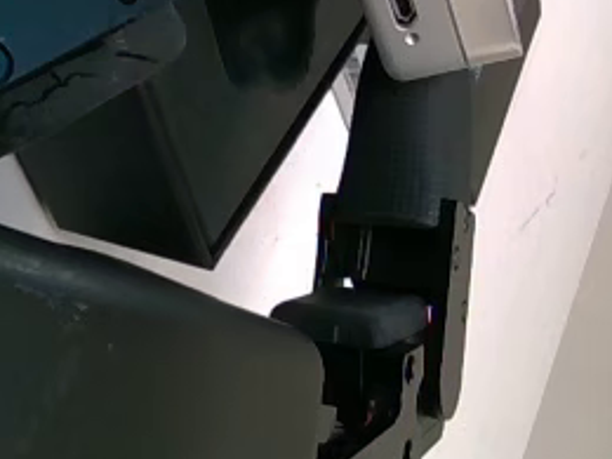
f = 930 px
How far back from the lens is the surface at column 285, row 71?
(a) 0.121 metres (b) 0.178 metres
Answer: b
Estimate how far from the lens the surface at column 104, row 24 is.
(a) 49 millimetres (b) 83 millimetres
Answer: b
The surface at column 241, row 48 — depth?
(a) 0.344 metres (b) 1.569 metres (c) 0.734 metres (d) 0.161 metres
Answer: d
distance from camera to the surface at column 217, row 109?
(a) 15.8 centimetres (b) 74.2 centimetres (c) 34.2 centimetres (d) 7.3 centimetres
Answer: a
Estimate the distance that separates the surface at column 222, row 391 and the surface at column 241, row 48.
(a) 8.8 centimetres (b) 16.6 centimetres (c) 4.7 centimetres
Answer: a
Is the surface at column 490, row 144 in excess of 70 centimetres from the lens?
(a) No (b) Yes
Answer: a
